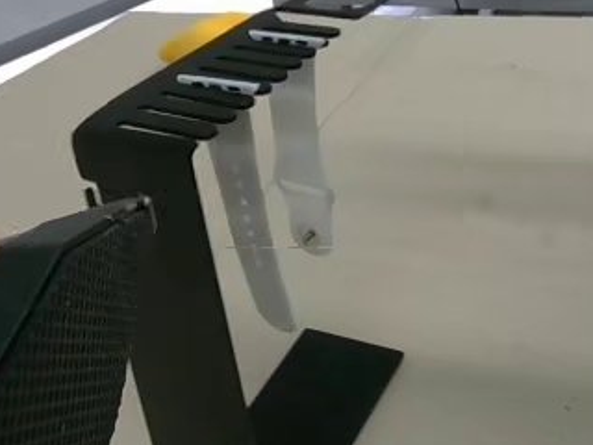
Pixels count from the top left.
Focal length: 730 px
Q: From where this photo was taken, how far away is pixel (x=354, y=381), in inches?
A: 13.5 inches
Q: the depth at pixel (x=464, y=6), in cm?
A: 99.0 centimetres
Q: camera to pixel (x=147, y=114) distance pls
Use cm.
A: 20.6 centimetres
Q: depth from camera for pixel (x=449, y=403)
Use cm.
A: 32.9 centimetres
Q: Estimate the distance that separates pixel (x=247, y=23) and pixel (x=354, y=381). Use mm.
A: 176 millimetres
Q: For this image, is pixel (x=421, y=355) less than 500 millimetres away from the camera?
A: yes
